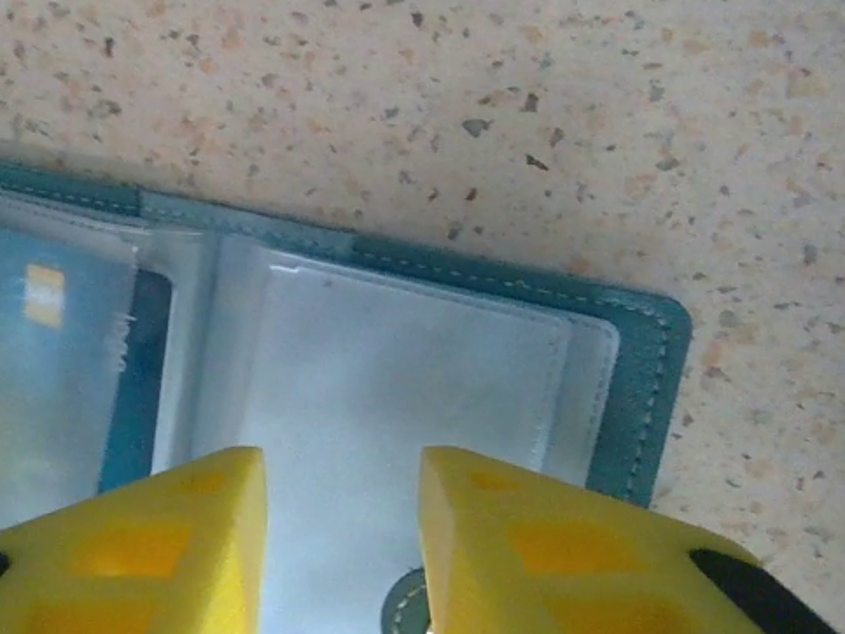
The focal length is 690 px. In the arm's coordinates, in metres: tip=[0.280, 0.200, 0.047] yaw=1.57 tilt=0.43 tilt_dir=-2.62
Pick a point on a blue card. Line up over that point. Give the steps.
Blue card: at (30, 344)
Where the gripper would land: (375, 412)
Error right in the picture ~ -0.066 m
Error up in the picture ~ 0.010 m
Picture right, in the arm's axes = (cos(yaw), sin(yaw)) = (cos(1.57), sin(1.57)) = (0.001, 1.000)
Picture up, in the arm's axes = (-sin(yaw), cos(yaw)) = (-1.000, 0.001)
Move = error right * picture right + error up * picture up = -0.066 * (0.001, 1.000) + 0.010 * (-1.000, 0.001) = (-0.010, -0.066) m
New position = tip + move = (0.280, 0.200) + (-0.010, -0.066) = (0.270, 0.134) m
Distance to move = sqrt((-0.010)**2 + (-0.066)**2) = 0.067 m
Already lined up (within 0.02 m)? 0.067 >= 0.02, so no
